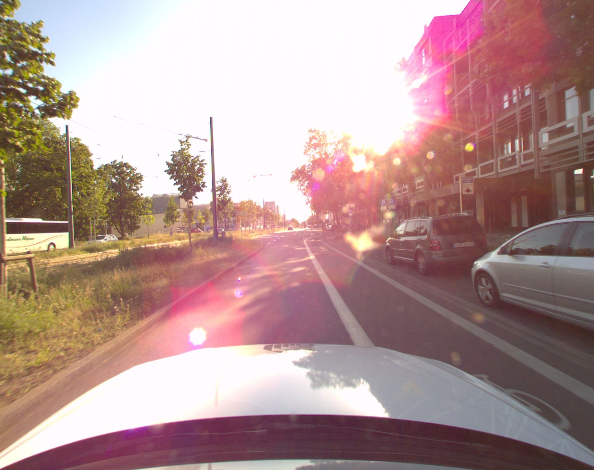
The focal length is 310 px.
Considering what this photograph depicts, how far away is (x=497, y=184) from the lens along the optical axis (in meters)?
18.8

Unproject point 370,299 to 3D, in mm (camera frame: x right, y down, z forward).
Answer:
(1512, 1332, 6636)

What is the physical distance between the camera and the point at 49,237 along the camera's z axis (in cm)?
3094

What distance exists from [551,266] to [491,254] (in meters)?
1.41

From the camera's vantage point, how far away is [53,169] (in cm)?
4416

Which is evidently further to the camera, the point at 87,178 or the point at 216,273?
the point at 87,178

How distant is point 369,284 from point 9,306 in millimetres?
7033

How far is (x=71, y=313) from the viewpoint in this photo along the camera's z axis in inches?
202

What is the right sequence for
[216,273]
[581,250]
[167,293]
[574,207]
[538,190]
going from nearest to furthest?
[581,250], [167,293], [216,273], [574,207], [538,190]

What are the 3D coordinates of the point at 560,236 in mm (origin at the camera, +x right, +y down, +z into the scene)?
(3494, 14, 4298)

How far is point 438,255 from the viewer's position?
8614 mm

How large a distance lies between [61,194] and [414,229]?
1761 inches

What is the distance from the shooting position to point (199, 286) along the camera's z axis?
7.57 meters

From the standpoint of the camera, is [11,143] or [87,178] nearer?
[11,143]

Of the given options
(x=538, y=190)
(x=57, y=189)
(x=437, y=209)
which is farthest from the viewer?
(x=57, y=189)

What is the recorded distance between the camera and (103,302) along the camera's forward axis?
5573mm

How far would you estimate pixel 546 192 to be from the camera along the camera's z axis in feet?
69.8

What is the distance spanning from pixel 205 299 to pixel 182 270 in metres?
4.07

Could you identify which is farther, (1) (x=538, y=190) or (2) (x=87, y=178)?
(2) (x=87, y=178)

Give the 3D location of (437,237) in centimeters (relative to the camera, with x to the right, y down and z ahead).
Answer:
(380, 5, 865)

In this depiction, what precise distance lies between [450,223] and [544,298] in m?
4.38

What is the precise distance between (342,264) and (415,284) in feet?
14.6

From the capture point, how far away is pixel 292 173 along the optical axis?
52.5 m
